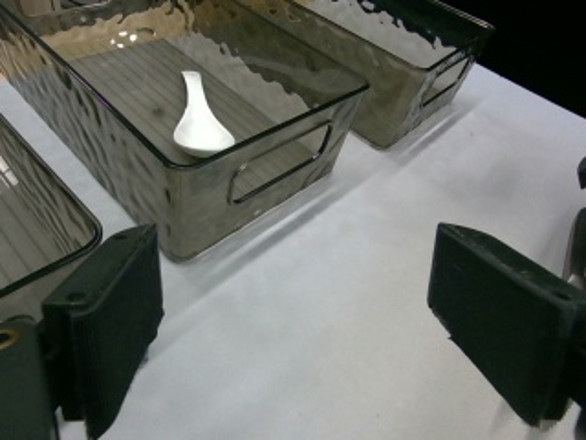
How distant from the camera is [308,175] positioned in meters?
0.28

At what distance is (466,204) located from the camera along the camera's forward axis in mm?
325

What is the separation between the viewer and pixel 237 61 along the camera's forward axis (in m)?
0.33

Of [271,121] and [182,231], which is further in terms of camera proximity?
[271,121]

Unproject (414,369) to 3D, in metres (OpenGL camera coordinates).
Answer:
(0.066, -0.081, -0.221)

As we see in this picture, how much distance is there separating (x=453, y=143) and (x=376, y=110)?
97mm

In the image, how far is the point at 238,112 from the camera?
33.4 centimetres

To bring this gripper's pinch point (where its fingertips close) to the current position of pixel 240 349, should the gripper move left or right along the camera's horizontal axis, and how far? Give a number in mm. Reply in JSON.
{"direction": "left", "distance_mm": 29}

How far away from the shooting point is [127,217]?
9.47 inches

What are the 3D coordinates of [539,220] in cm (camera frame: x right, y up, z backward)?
(19.7, -0.1, -33.3)

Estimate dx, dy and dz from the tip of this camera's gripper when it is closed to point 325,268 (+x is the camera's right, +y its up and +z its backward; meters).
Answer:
(0.018, -0.023, -0.137)

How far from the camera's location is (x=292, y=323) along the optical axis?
8.71 inches

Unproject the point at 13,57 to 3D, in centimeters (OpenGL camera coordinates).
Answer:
(-19.5, 11.3, -26.2)

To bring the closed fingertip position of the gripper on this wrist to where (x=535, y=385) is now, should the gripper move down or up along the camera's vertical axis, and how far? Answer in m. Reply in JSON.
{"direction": "down", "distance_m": 0.022}

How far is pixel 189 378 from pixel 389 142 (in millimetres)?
245

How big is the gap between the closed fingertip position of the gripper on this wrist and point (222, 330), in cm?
11.4

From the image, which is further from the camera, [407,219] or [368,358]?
[407,219]

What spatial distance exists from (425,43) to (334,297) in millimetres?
317

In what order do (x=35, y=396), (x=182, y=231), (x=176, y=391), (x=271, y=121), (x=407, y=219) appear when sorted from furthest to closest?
1. (x=271, y=121)
2. (x=407, y=219)
3. (x=182, y=231)
4. (x=176, y=391)
5. (x=35, y=396)

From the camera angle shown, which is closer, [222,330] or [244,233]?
[222,330]

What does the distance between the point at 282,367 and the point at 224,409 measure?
0.04m

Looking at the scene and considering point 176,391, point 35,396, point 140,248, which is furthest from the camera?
point 176,391

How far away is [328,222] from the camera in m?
0.28

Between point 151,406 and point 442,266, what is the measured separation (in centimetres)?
14.8

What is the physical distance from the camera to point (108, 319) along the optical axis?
67 millimetres

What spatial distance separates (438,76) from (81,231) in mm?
285

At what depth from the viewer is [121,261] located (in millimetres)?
76
